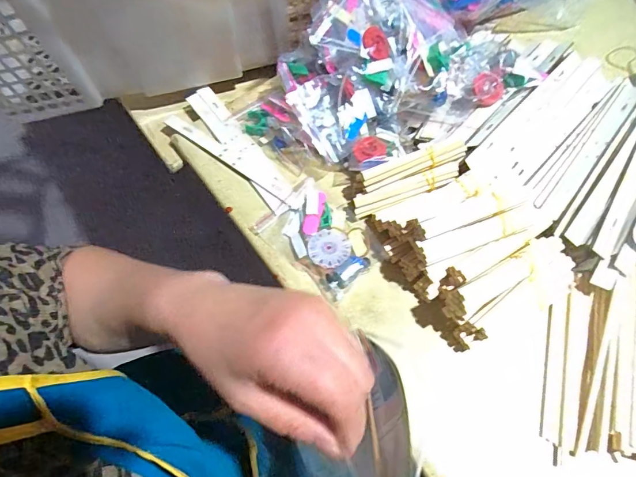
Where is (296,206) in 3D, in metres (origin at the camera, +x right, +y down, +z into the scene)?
(-0.022, -0.032, 0.411)

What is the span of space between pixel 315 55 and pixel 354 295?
0.259 m

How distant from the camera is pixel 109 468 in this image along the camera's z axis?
0.246m

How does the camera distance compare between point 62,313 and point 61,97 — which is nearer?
point 62,313

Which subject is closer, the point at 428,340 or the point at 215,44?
the point at 428,340

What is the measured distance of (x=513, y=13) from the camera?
0.518 meters

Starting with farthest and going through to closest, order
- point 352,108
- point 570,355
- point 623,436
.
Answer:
point 352,108, point 570,355, point 623,436

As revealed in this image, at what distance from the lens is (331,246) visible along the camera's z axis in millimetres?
382

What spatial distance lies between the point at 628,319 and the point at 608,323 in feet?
0.054

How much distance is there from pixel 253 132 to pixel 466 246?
0.257 meters

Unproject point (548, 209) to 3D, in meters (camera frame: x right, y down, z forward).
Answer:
(0.207, -0.026, 0.364)

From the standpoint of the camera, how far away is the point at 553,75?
0.424 meters

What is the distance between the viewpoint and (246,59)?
0.476 metres

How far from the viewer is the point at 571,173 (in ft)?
1.253

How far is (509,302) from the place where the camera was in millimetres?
341

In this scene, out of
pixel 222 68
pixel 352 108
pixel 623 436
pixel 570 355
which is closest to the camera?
pixel 623 436

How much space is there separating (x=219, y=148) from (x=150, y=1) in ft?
0.479

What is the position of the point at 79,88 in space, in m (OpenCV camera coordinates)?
(-0.255, -0.161, 0.435)

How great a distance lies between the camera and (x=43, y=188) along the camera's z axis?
563mm

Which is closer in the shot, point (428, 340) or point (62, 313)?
point (62, 313)

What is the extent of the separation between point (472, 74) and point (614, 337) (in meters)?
0.278

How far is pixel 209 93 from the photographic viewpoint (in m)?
0.487

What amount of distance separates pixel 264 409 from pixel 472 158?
0.288 m
